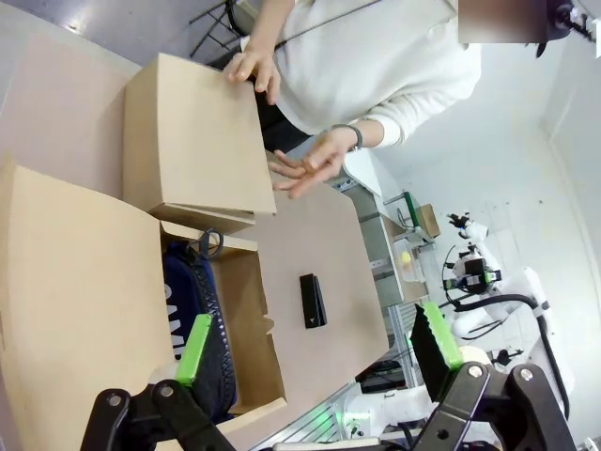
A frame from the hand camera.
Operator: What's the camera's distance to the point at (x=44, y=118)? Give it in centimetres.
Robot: 31.9 centimetres
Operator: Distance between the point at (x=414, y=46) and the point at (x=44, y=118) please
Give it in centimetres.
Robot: 69.8 centimetres
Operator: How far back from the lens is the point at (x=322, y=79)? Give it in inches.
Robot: 29.1 inches
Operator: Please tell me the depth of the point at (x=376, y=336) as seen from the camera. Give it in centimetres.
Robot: 107.7 centimetres
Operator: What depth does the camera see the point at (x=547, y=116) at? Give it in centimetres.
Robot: 268.9 centimetres
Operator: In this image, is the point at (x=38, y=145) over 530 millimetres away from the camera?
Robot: No
